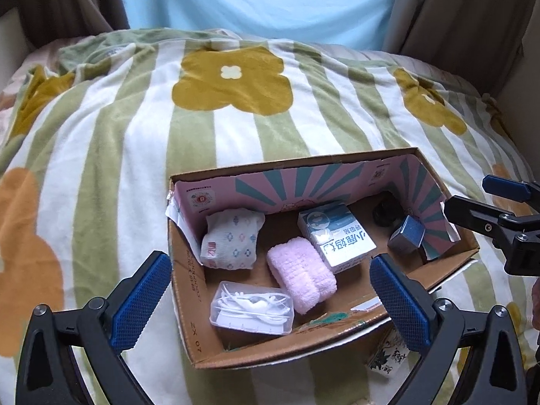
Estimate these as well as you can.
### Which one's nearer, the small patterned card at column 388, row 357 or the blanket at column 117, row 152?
small patterned card

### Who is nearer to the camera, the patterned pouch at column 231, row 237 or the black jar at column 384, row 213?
patterned pouch

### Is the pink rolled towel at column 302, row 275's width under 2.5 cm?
no

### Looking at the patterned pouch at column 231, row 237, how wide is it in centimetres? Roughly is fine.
6

